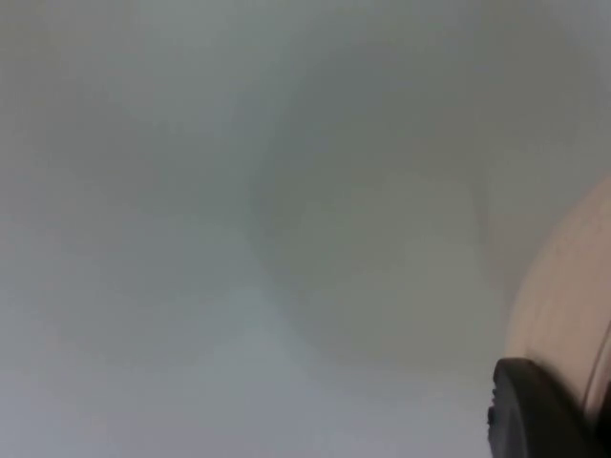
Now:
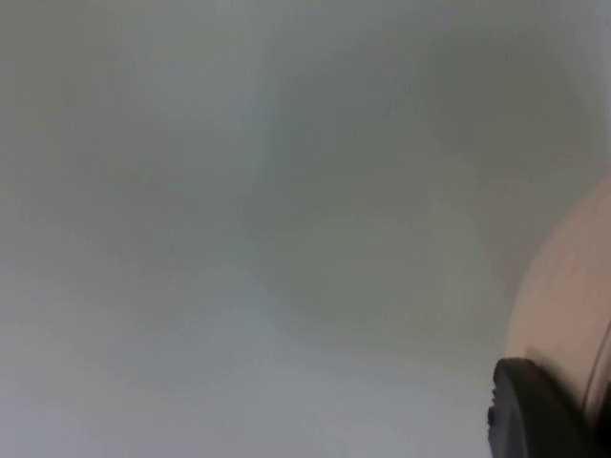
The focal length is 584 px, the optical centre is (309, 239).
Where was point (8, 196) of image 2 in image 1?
[167, 139]
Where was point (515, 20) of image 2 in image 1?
out of view
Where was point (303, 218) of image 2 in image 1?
[447, 191]
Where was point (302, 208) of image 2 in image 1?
[447, 180]
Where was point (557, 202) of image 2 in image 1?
out of view
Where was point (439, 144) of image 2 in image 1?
[585, 128]
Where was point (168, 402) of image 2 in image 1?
[297, 368]
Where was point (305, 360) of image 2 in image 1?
[432, 337]
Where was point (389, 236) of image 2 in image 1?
[526, 217]
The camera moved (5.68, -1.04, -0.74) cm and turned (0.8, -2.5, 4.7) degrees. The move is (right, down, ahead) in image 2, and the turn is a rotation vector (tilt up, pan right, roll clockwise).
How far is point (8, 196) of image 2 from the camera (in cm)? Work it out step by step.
Same point in image 1: (167, 139)
Lens distortion: small
Corrected for the turn = (167, 139) rotated by (-0.8, 2.5, -4.7) degrees = (187, 159)
Shift in x = 187 - 8 = 179 px
Pixels from centre = 187 - 309 = -122 px
Depth = (focal length · move right - pixels from centre · move ahead) / shift = (584 · 5.68 - (-122) · (-0.74)) / 179 = (3317.12 - 90.28) / 179 = 3226.84 / 179 = 18.0 cm
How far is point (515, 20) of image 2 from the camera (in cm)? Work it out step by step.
Same point in image 1: out of view, so can't triangulate
Estimated depth ≈ 21.6 cm
